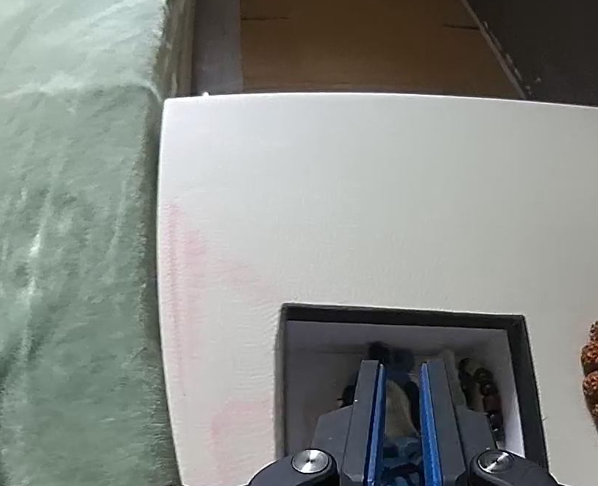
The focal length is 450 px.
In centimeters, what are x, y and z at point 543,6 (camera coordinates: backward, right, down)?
(-89.0, 56.8, -59.8)

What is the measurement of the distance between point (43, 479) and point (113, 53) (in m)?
0.294

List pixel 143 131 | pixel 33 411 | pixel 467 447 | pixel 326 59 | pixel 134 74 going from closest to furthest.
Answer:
pixel 467 447 < pixel 33 411 < pixel 143 131 < pixel 134 74 < pixel 326 59

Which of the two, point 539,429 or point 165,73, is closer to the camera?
point 539,429

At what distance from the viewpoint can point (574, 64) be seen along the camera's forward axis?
82.7 centimetres

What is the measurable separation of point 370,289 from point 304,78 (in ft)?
2.711

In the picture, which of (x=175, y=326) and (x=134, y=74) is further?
(x=134, y=74)

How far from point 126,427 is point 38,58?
293 millimetres

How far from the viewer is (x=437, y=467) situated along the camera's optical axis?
74 millimetres

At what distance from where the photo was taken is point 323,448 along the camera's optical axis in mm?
85

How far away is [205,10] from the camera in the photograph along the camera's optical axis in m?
1.060

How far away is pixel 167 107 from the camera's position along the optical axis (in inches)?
11.27

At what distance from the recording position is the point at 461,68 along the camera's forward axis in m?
1.044

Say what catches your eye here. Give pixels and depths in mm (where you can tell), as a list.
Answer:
- black jewelry box (524, 371): 165 mm
- dark bead string (481, 386)
- white table (396, 202): 267 mm
- cardboard sheet (352, 33): 1065 mm

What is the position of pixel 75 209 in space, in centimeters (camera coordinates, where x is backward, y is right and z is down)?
(-24.5, -13.4, -2.0)

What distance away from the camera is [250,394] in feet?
0.675

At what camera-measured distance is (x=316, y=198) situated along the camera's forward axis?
0.263 m

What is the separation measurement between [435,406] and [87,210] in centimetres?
22.6
